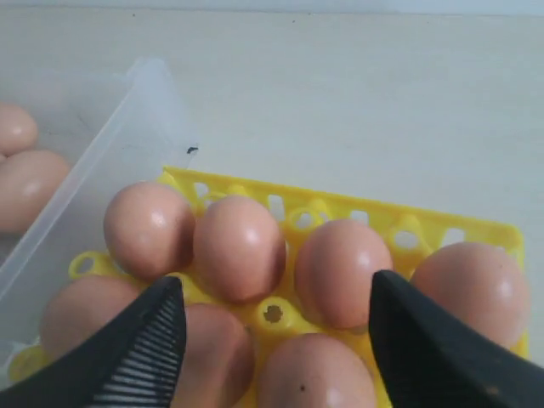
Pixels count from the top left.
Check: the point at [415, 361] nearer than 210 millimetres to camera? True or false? True
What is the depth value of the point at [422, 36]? 342 millimetres
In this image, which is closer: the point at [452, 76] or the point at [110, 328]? The point at [110, 328]
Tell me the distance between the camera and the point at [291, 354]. 139 millimetres
